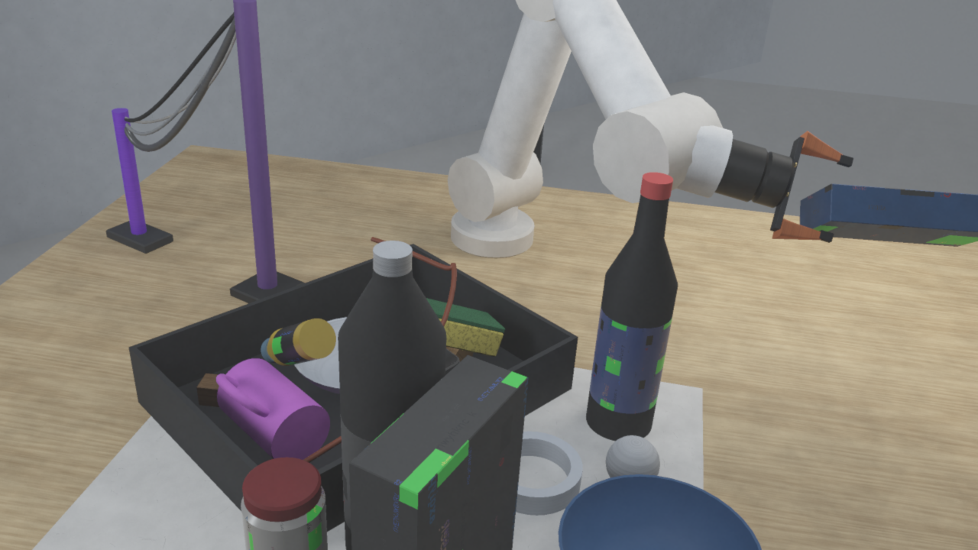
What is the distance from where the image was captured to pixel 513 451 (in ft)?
2.35

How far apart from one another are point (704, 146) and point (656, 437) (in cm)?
32.6

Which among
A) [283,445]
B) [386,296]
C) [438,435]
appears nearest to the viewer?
[438,435]

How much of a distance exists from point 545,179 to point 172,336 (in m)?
2.77

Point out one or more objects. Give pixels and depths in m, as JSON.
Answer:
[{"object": "jar", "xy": [284, 506], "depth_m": 0.643}, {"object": "bottle", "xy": [634, 322], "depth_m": 0.890}]

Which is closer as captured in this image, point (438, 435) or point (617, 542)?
point (438, 435)

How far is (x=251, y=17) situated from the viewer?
101.0 cm

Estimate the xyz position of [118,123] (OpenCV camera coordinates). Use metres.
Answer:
(-0.519, -0.212, 1.216)

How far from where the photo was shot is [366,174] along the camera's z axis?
5.207ft

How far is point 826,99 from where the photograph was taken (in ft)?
16.00

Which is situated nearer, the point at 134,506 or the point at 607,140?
the point at 134,506

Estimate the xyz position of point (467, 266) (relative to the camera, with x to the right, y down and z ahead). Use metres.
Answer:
(-0.031, -0.012, 1.301)

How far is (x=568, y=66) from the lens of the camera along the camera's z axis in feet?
14.32

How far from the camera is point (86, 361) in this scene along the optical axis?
1.04 meters

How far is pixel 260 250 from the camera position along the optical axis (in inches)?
45.45

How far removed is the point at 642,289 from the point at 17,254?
2.60 meters

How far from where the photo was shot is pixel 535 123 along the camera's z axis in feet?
4.03

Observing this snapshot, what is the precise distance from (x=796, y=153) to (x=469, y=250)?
1.756 ft
